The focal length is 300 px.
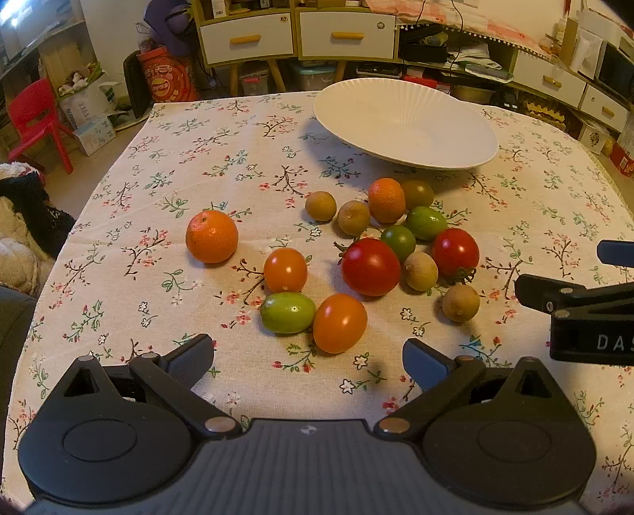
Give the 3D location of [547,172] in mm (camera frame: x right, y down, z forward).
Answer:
(311, -128, 271)

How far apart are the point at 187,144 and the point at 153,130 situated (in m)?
0.105

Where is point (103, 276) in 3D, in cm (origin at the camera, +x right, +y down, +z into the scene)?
(-18.7, 0.4, 22.3)

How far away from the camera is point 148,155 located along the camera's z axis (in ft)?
1.071

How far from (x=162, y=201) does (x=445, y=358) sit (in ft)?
0.928

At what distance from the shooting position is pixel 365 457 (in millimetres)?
50

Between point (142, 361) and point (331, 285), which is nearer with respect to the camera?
point (142, 361)

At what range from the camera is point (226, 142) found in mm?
318

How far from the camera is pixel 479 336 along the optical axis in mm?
176

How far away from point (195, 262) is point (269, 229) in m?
0.066

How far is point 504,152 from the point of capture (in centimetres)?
29.5

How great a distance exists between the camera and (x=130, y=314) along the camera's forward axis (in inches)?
7.96

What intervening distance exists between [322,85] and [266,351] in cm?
120.5

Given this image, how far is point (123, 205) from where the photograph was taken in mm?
276

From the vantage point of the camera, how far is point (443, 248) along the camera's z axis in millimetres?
192

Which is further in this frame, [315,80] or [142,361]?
[315,80]

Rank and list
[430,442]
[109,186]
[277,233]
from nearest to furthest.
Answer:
[430,442]
[277,233]
[109,186]

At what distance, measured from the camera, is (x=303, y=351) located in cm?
18.3

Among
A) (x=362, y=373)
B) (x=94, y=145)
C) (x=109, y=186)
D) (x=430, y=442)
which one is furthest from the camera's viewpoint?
(x=94, y=145)

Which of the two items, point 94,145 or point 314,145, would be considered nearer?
point 314,145

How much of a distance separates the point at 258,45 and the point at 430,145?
0.987 m

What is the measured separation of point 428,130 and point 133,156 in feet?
1.264

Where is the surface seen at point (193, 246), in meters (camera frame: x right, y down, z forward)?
(-0.084, -0.019, 0.205)
